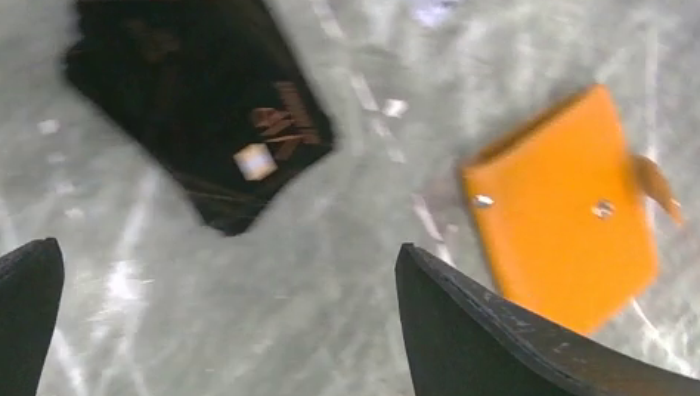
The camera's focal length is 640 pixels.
Is the surface at (368, 14) nearer the camera than the surface at (601, 39), or is it the reverse?
[1] the surface at (368, 14)
[2] the surface at (601, 39)
1
Checking: how far is the surface at (445, 102) from my camera right now?
[1] 26.3 cm
[2] 6.8 cm
[3] 16.7 cm
[4] 10.7 cm
1
What is the depth value of the surface at (618, 56)?
[1] 30.4 cm
[2] 52.6 cm
1
